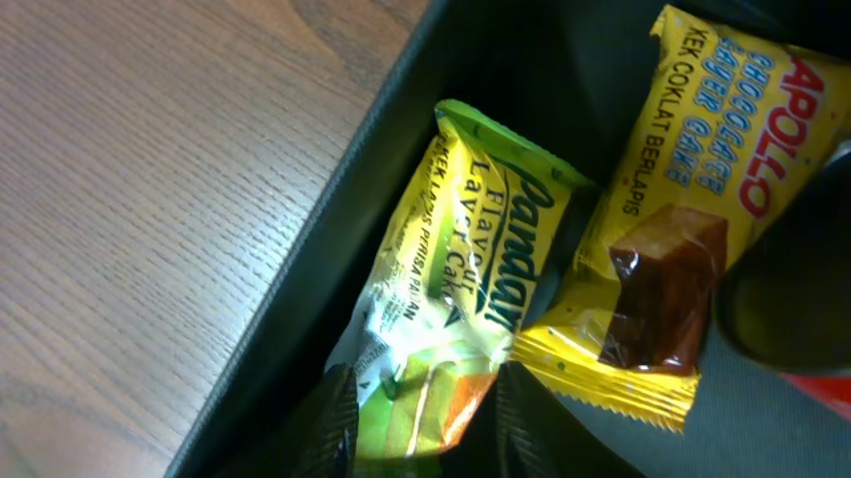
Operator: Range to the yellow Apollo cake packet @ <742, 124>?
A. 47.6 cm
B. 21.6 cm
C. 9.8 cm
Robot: C.
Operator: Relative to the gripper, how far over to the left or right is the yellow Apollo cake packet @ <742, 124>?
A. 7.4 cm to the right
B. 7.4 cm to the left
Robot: A.
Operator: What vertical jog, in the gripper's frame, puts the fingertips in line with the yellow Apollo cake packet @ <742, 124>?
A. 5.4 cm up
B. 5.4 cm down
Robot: A.
